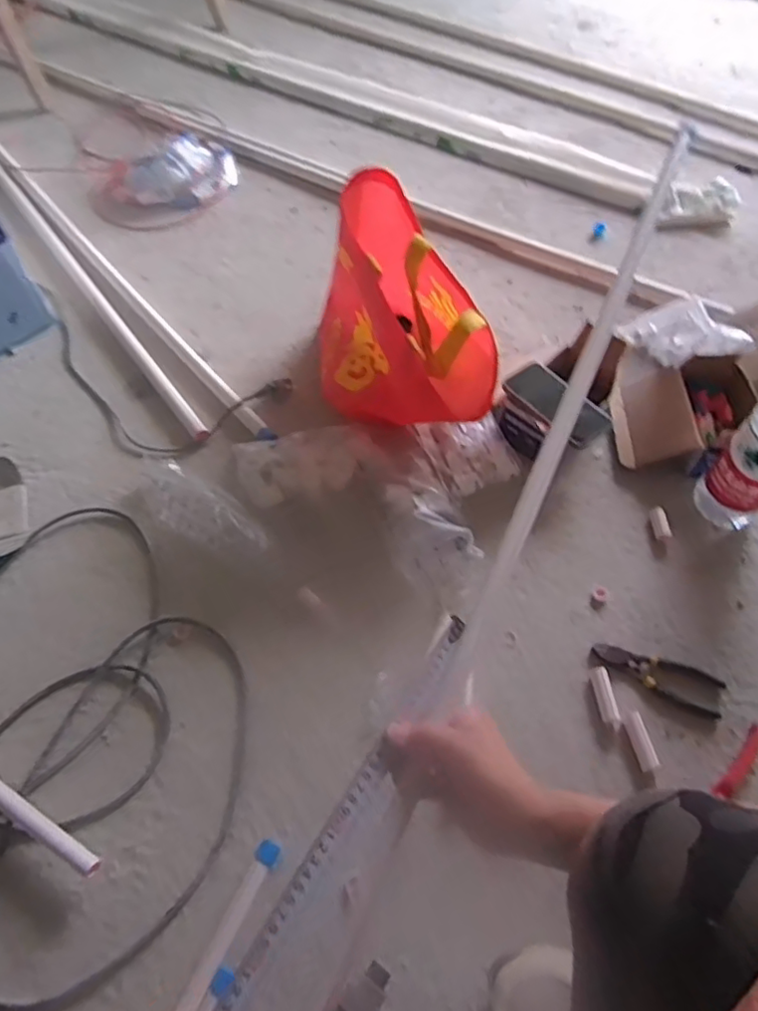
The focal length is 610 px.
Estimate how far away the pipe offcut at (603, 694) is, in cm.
74.4
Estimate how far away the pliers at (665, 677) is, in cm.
76.3
